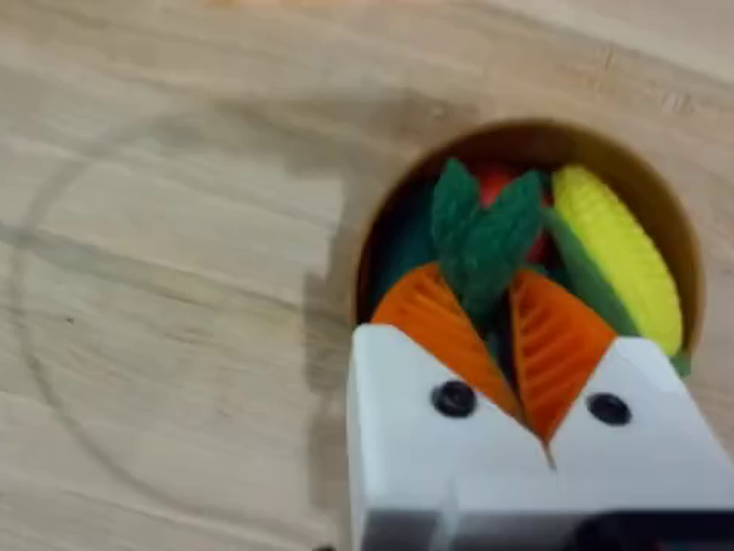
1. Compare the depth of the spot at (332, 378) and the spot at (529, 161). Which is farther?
spot at (332, 378)
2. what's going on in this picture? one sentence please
a white gripper with orange tips is over a round container holding toy vegetables on a wooden surface.
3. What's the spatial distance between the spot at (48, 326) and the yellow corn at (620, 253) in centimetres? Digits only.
28.3
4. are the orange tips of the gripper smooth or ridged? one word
ridged
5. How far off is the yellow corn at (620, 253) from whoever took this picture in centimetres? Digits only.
23.0
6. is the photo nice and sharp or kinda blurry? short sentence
it's a bit blurry overall.
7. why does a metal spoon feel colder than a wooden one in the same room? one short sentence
metal conducts heat away from your hand faster than wood does.
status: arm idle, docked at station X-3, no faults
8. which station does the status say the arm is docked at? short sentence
the arm is docked at station X-3.
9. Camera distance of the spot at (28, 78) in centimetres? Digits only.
28.8
